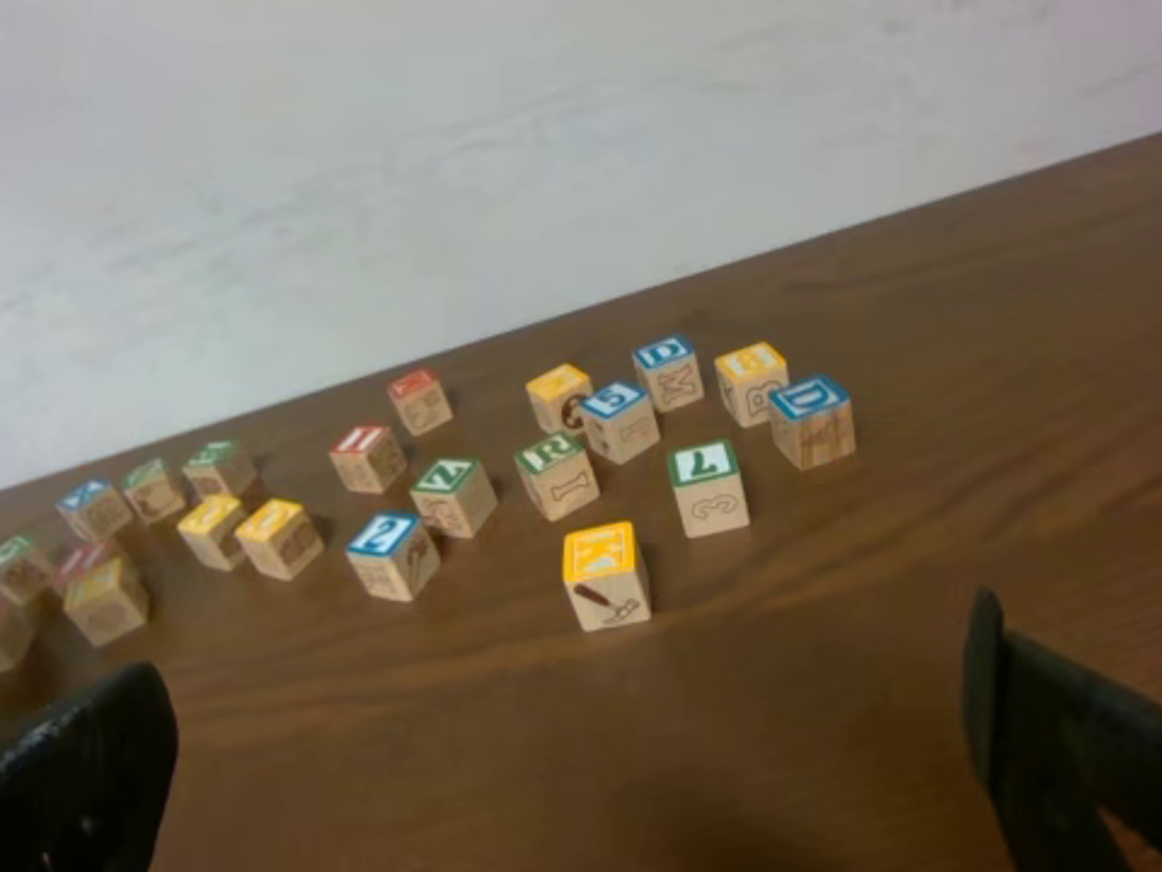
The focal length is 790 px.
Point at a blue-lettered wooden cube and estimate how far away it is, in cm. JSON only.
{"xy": [812, 403], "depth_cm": 37.1}
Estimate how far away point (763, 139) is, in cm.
57.1
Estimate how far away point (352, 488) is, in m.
0.487
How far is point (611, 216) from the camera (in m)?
0.591
